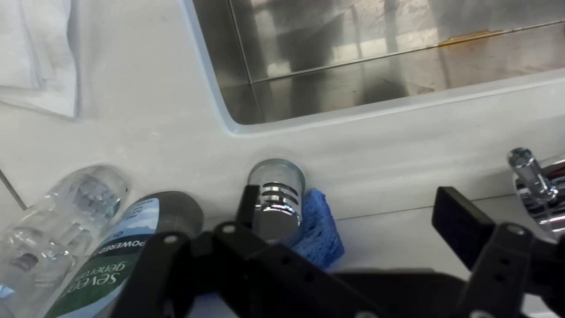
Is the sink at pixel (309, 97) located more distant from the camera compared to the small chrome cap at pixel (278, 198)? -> yes
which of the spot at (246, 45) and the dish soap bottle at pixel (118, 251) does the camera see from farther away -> spot at (246, 45)
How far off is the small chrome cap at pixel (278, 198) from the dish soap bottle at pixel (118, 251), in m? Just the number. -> 0.105
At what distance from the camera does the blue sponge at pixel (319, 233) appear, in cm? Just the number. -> 21.5
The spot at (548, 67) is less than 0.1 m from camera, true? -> no
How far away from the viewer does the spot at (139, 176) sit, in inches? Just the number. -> 10.2
